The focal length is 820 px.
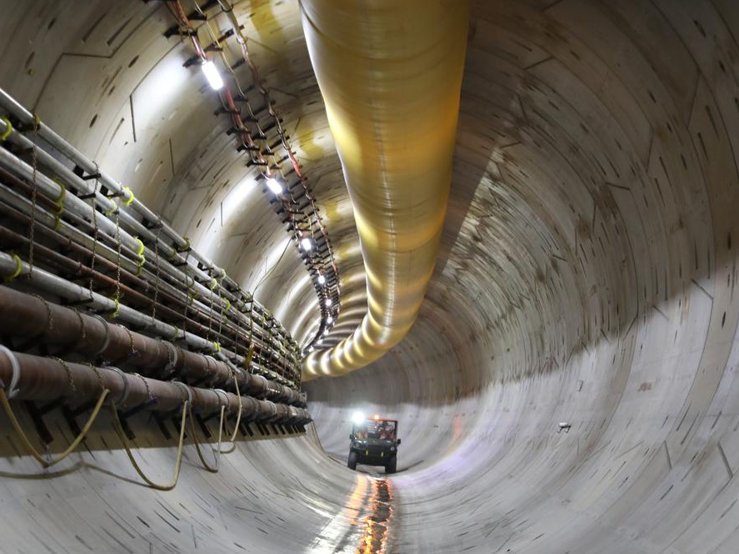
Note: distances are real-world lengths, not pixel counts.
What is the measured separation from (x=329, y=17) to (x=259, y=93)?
415 cm

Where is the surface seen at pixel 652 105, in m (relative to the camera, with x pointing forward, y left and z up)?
(6.53, -2.20, 1.34)

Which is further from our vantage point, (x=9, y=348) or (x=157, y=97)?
(x=157, y=97)

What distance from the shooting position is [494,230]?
1361 cm

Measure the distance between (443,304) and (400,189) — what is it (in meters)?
12.5

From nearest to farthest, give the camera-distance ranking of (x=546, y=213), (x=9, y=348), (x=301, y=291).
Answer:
(x=9, y=348)
(x=546, y=213)
(x=301, y=291)

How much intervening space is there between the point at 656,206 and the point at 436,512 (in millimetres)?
6520

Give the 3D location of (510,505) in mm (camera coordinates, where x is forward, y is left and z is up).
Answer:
(9474, -1607, -2617)

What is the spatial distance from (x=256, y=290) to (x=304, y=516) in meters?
5.98

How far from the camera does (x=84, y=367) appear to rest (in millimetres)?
5852

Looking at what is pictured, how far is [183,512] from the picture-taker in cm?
676

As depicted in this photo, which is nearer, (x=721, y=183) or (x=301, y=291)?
(x=721, y=183)

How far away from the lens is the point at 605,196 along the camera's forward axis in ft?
27.2

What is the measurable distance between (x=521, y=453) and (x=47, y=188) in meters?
8.38

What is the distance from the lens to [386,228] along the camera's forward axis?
34.7ft

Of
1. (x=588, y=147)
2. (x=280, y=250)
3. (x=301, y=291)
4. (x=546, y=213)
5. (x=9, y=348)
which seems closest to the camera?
(x=9, y=348)

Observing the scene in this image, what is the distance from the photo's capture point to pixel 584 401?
31.8ft

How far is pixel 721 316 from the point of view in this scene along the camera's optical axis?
18.8 ft

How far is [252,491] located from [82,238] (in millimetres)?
4167

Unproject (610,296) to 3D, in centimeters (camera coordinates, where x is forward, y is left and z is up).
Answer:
(899, -259, -22)

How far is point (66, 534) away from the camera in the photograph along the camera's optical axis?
4.70 m

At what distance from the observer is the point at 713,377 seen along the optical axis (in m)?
5.61

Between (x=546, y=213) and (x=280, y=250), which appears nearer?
(x=546, y=213)
